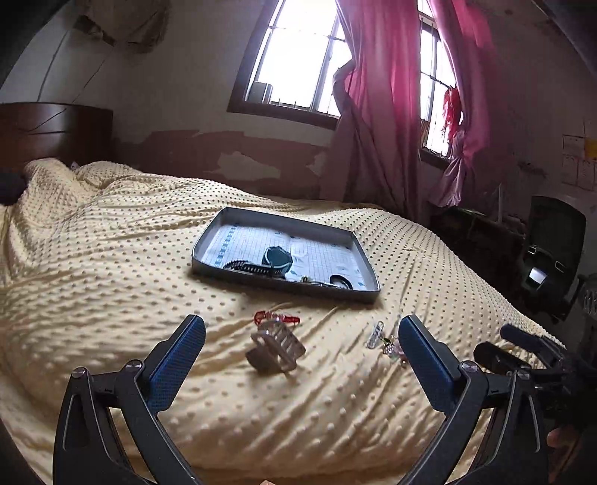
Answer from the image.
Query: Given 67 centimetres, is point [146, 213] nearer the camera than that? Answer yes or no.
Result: yes
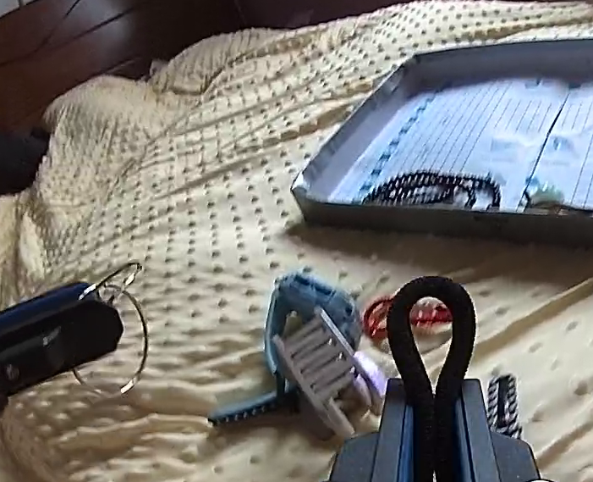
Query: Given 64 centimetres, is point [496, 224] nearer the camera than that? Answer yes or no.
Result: yes
